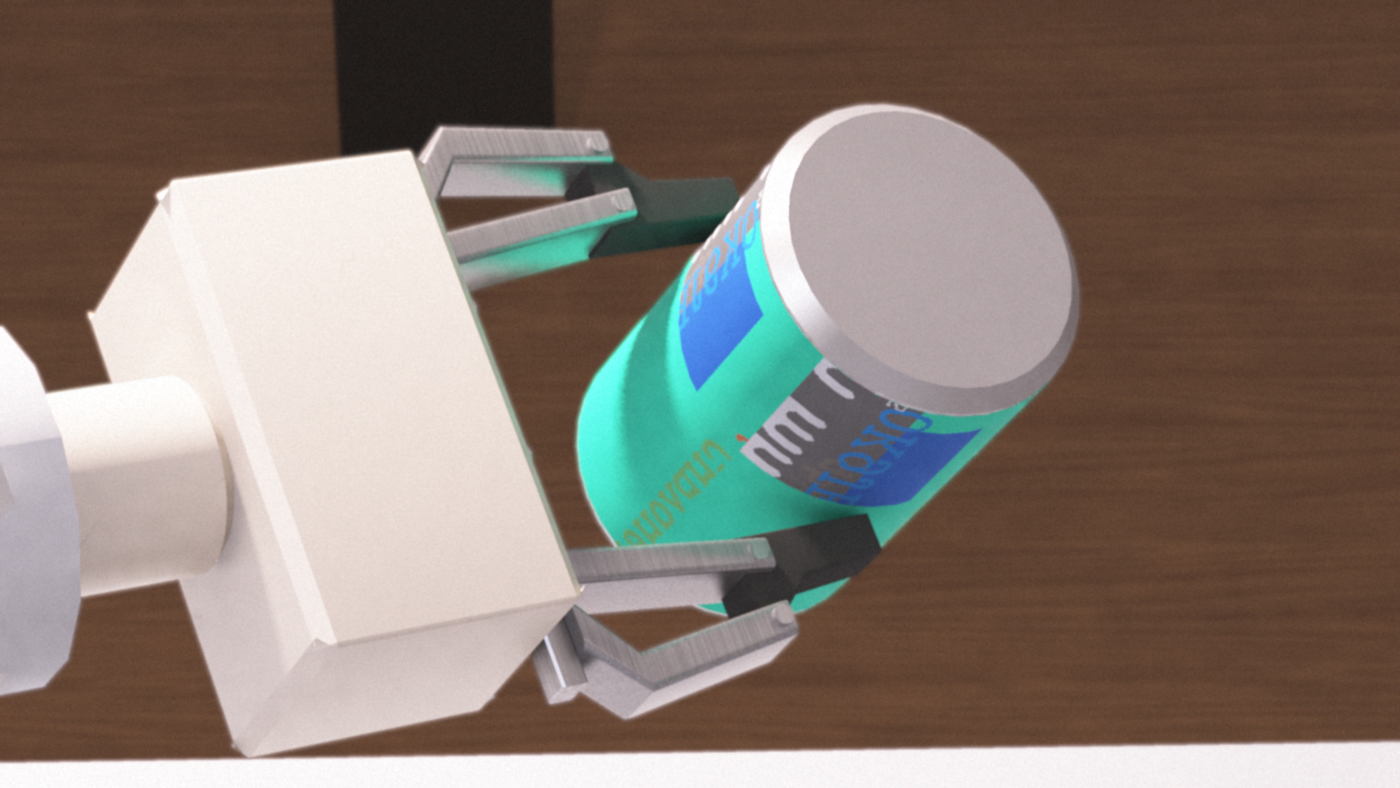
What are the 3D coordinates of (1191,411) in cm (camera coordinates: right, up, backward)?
(29.9, -1.1, -244.5)

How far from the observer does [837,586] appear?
90.8 cm

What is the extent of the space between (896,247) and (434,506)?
115mm

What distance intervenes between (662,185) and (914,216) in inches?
2.62

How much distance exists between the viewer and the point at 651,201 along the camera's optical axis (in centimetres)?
87.5

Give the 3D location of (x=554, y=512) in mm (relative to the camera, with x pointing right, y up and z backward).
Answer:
(-85, -69, -2354)

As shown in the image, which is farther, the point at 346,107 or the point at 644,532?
the point at 346,107

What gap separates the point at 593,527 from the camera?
7.684 feet

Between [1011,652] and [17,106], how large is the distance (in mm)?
878

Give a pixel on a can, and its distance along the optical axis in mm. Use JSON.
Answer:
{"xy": [834, 341], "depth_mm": 817}

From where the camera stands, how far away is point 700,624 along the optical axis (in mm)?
2266

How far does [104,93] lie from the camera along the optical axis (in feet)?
9.05

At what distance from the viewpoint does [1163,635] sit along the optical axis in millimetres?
2260

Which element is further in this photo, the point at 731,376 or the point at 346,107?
the point at 346,107

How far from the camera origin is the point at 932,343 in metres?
0.82

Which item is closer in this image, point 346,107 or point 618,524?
point 618,524

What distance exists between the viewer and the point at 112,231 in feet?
8.56

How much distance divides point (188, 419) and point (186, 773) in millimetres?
285
